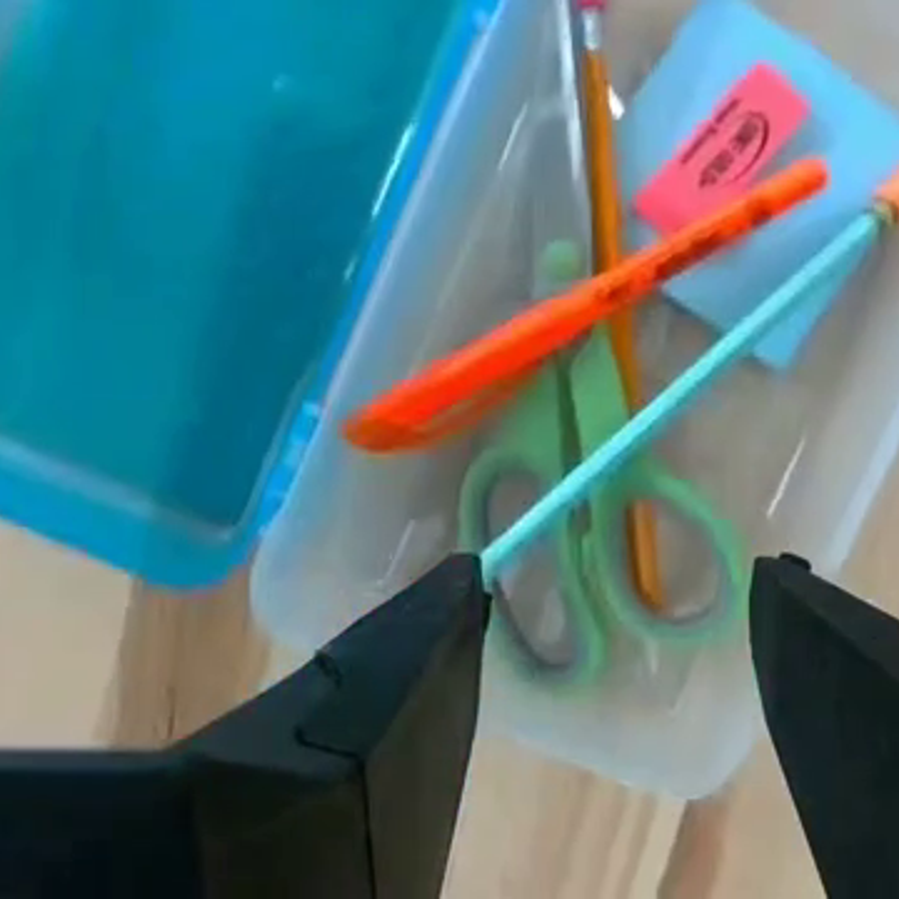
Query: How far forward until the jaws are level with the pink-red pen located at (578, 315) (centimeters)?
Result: 10.4 cm.
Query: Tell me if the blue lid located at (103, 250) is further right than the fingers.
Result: Nope.
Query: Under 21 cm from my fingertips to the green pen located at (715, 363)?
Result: Yep.
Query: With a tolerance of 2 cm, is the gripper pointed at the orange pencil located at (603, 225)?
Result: Nope.
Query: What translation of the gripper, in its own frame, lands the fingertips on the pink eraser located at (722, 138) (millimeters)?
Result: Right 32 mm, then up 62 mm, then forward 130 mm.
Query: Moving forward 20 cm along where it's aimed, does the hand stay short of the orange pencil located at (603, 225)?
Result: Nope.
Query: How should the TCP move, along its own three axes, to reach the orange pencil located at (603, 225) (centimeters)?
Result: Right 0.1 cm, then up 4.0 cm, then forward 12.4 cm.
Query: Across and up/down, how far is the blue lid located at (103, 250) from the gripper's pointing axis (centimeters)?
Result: Left 13.6 cm, then up 3.3 cm.
